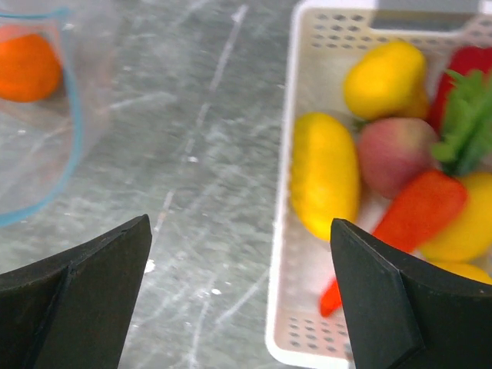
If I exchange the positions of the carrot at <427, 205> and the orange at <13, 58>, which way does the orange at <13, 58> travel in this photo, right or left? Right
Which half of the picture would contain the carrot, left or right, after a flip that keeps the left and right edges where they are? Right
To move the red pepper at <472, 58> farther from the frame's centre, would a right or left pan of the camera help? Left
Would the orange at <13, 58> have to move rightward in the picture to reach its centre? Yes
